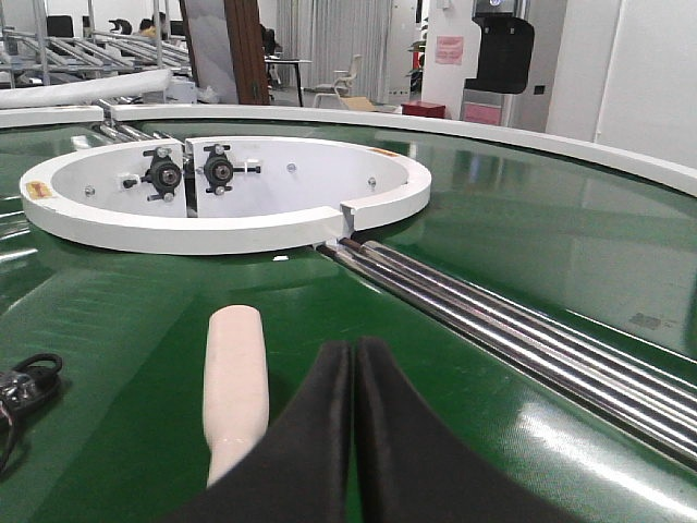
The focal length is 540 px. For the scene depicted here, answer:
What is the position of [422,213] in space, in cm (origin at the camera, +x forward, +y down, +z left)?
(87.5, -4.7, -11.7)

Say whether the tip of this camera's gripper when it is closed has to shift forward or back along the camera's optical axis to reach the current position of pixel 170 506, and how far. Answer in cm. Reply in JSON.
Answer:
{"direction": "forward", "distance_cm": 18.8}

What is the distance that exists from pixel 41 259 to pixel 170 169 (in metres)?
0.478

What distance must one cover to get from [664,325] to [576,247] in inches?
8.68

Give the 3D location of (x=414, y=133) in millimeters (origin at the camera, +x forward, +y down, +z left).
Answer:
(1625, -327, -194)

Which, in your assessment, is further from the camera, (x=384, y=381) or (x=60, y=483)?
(x=60, y=483)

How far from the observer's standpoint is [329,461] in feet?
0.235

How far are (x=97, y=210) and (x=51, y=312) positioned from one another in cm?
18.9

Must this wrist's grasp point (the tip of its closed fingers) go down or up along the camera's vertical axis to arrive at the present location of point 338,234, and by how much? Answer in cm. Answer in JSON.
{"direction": "up", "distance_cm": 3.9}

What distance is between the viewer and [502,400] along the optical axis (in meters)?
0.414

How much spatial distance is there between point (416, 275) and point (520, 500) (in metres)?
0.571

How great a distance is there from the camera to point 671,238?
80.5cm

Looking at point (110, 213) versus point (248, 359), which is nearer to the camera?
point (248, 359)

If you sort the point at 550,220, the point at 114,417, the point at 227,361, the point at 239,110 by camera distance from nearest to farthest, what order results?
the point at 227,361
the point at 114,417
the point at 550,220
the point at 239,110

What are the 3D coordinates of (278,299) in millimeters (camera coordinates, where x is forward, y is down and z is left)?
(555, 59, 74)

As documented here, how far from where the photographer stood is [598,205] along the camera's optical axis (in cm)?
96.4

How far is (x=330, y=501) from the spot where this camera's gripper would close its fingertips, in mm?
59

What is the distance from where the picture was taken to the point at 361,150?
3.698 ft

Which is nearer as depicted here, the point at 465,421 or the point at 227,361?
the point at 227,361

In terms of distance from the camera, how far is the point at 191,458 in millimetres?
343

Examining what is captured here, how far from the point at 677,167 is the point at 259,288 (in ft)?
3.269

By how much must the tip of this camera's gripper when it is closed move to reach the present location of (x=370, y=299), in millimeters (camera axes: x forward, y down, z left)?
(446, 30, -22)

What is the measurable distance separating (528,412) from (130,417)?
28.7 centimetres

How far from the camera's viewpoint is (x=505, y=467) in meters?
0.348

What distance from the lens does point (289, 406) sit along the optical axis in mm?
86

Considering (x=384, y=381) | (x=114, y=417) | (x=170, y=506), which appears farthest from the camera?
(x=114, y=417)

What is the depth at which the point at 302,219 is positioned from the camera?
677 millimetres
